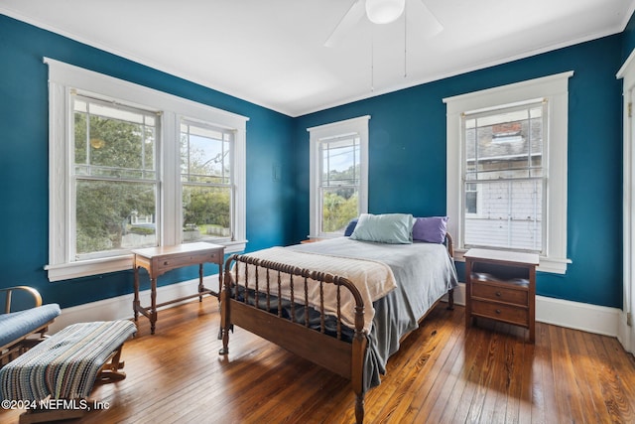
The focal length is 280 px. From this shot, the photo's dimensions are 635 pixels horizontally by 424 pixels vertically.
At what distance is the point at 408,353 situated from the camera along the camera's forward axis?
221cm

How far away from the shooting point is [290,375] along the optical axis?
1.92m

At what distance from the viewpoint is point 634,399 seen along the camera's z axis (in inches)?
65.6

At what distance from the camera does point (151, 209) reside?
3.16 meters

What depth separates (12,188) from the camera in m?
2.25

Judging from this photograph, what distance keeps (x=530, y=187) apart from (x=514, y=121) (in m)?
0.73

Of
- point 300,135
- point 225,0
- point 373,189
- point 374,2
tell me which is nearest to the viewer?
point 374,2

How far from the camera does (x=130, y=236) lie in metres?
3.00

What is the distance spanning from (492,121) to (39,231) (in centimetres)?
458

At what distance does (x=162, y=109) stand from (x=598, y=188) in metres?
4.49

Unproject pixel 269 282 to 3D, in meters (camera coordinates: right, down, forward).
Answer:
(-0.34, 0.50, 1.97)

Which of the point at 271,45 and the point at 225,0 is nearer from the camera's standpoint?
the point at 225,0

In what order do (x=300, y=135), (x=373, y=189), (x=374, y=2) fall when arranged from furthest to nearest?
1. (x=300, y=135)
2. (x=373, y=189)
3. (x=374, y=2)

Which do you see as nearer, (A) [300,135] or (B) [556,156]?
(B) [556,156]

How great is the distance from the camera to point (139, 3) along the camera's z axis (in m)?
2.13

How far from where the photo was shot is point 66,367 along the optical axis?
1.46 meters

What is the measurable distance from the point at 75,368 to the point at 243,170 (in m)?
2.94

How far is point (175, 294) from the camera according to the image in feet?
10.7

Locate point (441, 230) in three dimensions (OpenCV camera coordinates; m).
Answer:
(1.36, 0.21, 3.05)

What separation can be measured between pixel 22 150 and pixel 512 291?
434cm

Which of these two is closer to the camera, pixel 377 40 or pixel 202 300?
pixel 377 40

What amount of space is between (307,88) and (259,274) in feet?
8.93

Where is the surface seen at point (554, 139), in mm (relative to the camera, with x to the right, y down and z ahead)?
(2338, -715, 2727)
